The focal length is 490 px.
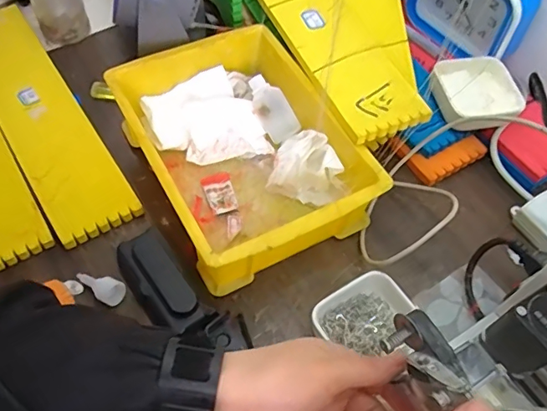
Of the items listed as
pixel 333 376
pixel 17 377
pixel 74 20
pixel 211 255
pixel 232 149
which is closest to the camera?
pixel 17 377

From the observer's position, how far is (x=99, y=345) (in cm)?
28.0

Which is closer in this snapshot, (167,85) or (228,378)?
(228,378)

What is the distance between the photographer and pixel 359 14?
0.545 m

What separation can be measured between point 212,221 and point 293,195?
8.6 cm

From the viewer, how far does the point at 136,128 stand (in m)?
0.455

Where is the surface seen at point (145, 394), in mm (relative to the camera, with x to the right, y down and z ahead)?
(-74, 109, 277)

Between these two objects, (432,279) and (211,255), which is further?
(432,279)

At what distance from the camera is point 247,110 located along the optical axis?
1.748 feet

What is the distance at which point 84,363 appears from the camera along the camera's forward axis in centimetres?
27.4

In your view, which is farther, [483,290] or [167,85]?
[167,85]

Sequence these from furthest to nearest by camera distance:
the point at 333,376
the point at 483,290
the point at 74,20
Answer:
the point at 74,20 → the point at 483,290 → the point at 333,376

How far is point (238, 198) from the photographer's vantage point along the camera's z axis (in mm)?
487

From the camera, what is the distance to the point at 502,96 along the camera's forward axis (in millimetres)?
543

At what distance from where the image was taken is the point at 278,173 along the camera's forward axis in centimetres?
48.8

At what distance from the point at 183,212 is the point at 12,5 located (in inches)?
17.25

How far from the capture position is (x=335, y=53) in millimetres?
505

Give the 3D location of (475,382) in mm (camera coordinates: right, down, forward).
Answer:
(118, 104, 284)

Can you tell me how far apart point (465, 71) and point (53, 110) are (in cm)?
45.4

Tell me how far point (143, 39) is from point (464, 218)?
1.266ft

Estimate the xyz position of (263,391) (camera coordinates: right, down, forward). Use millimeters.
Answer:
(-6, 111, 289)

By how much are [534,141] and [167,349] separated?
17.54 inches

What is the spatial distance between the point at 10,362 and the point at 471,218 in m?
0.430
